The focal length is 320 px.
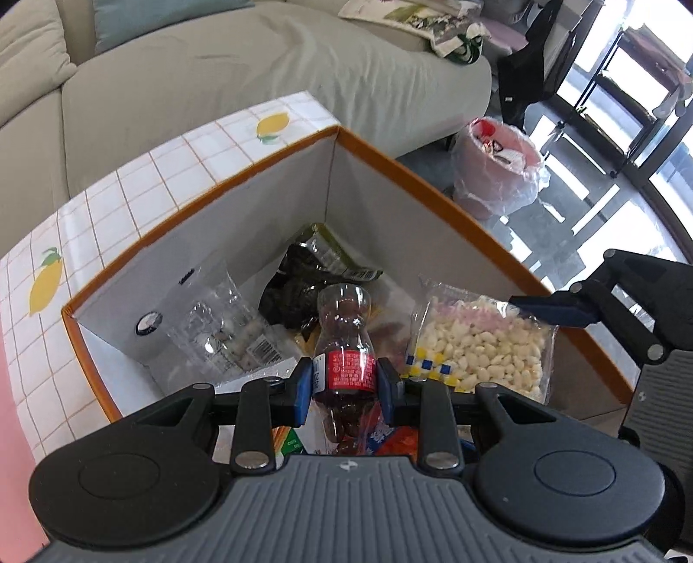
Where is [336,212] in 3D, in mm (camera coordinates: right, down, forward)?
(-10, -62, 257)

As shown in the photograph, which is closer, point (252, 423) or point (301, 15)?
point (252, 423)

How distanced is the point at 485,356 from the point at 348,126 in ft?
1.73

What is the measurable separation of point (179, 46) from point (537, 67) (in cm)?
100.7

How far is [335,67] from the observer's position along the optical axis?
1.559 feet

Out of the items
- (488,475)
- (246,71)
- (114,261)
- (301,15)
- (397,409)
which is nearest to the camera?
(488,475)

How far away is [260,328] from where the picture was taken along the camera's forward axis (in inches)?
8.33

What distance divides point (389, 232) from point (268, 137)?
221mm

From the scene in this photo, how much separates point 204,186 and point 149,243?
0.18 meters

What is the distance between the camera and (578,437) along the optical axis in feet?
0.19

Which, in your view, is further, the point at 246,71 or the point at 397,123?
the point at 397,123

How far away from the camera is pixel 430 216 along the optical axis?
0.660 ft

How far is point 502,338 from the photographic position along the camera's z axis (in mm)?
154

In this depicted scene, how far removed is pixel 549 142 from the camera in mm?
1485

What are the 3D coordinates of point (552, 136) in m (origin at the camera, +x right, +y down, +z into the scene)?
(1.201, -0.903, 1.461)

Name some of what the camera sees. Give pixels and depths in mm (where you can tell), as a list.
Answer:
- red label (351, 371): 129 mm
- clear packet (225, 329)
- dark snack pack (302, 286): 237 mm
- pink-lined waste bin (498, 173): 672 mm
- beige sofa (216, 82): 396 mm
- orange-rimmed white storage box (242, 216): 196 mm

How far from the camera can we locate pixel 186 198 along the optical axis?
0.30m

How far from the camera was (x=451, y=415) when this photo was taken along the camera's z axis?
77 millimetres
